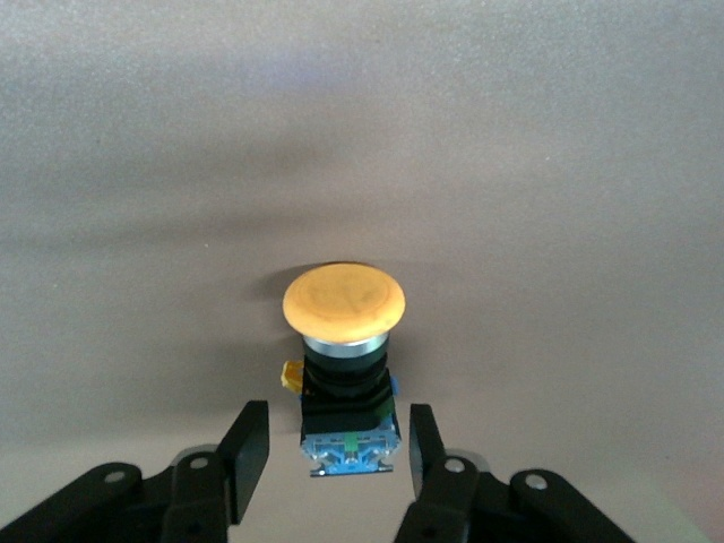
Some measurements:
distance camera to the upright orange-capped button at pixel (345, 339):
0.128 m.
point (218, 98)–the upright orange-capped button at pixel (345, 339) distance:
0.079 m.
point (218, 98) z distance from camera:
0.126 m.
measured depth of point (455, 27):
0.121 m.
